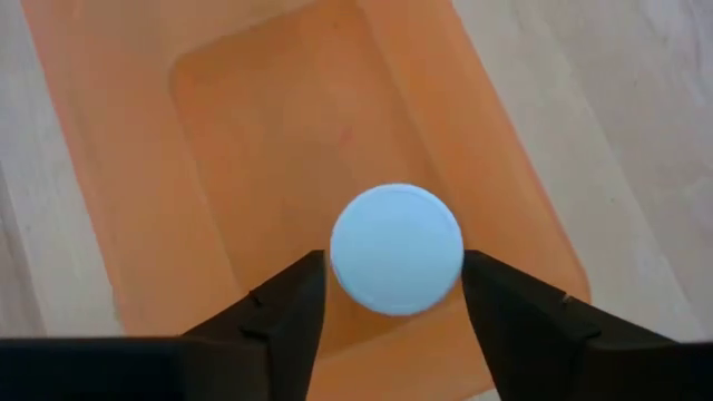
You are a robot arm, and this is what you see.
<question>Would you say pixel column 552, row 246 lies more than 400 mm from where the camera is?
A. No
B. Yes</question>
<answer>A. No</answer>
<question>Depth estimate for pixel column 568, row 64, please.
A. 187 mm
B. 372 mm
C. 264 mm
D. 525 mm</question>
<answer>A. 187 mm</answer>
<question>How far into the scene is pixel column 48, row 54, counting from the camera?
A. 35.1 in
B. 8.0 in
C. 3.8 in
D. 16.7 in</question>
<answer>B. 8.0 in</answer>
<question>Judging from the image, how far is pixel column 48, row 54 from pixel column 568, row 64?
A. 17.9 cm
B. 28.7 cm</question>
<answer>B. 28.7 cm</answer>
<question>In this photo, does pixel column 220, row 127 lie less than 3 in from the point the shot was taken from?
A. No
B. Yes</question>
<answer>A. No</answer>
